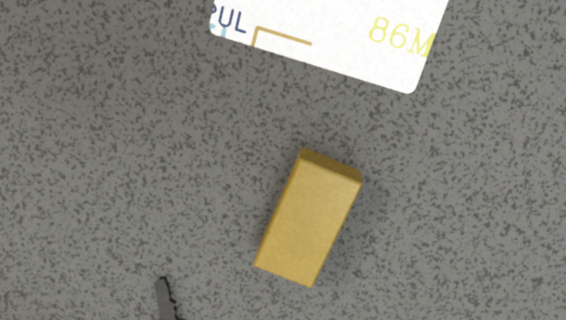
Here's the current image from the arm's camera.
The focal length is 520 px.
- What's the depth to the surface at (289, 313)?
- Approximately 248 mm
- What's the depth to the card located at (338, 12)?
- Approximately 202 mm
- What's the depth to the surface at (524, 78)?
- Approximately 204 mm
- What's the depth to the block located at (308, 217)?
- Approximately 212 mm
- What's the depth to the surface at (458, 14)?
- Approximately 199 mm
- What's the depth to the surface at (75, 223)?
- Approximately 243 mm
